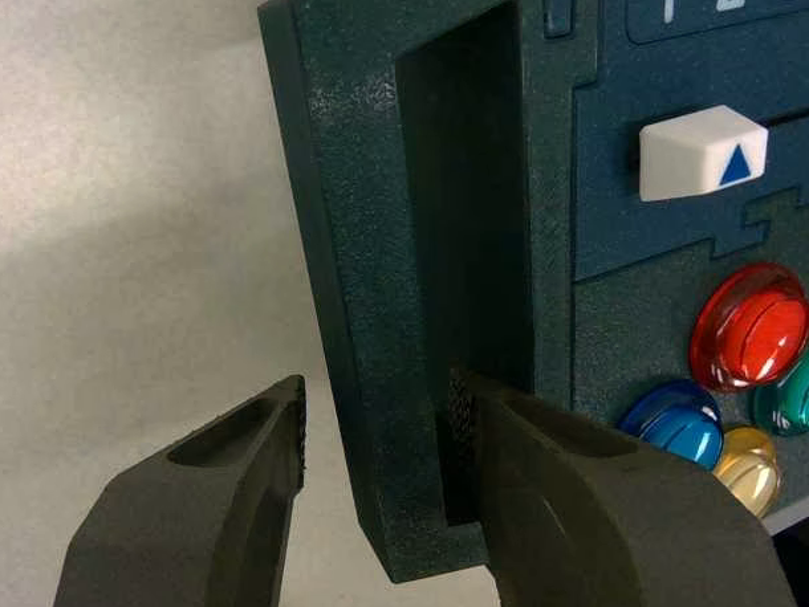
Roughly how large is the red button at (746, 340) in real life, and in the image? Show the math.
Actual size ~ 3.1 cm
Edges: (722, 390), (783, 267)
Size in the image = sqrt((783 - 722)**2 + (390 - 267)**2) = 137 px
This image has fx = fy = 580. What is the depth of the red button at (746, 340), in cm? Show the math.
Depth = focal length * actual size / size in the image = 580 * 3.1 / 137 = 13.1 cm
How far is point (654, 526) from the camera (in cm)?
7.0
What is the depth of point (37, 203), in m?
0.150
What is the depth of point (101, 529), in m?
0.071
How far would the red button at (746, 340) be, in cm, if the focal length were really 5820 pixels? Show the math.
Depth = focal length * actual size / size in the image = 5820 * 3.1 / 137 = 131.7 cm
